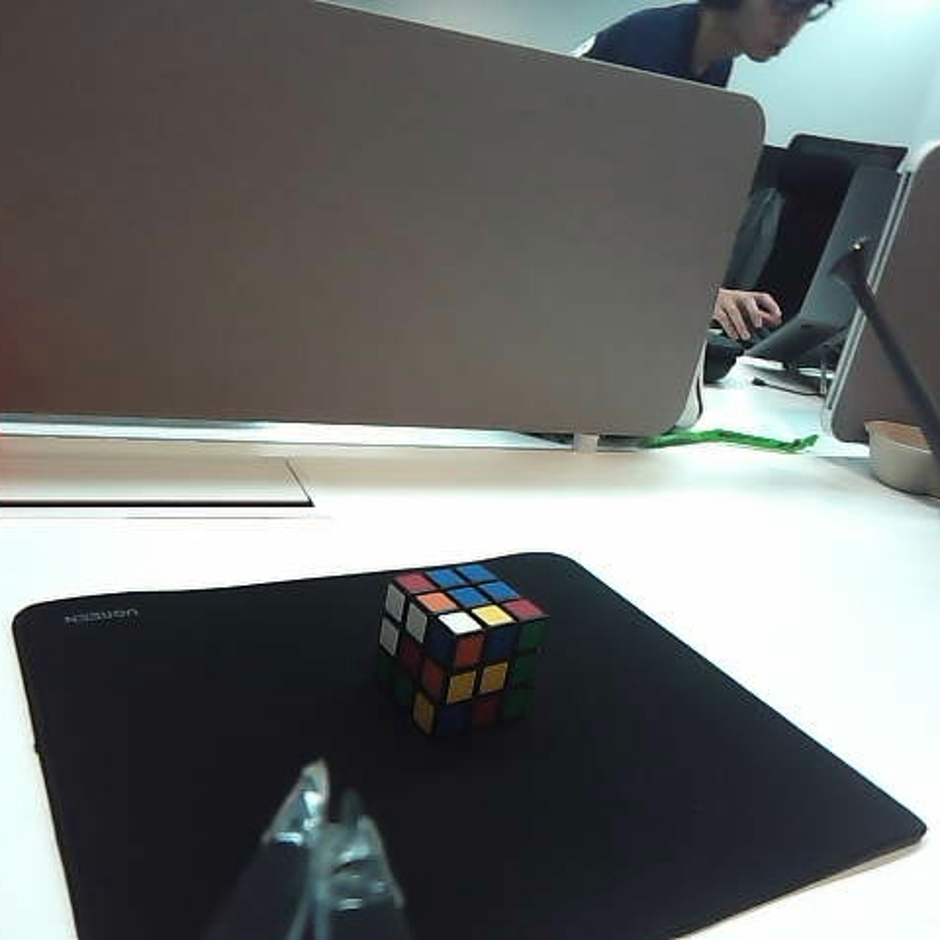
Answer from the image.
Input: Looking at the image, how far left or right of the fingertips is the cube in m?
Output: 0.030 meters right
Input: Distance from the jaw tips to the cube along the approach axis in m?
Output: around 0.252 meters
